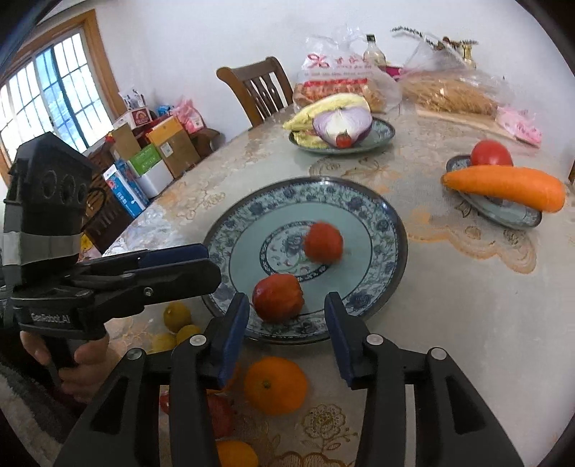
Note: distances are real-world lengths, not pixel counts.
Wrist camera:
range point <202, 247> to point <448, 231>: 8.7 inches
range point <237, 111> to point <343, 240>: 59.1 inches
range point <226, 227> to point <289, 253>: 2.9 inches
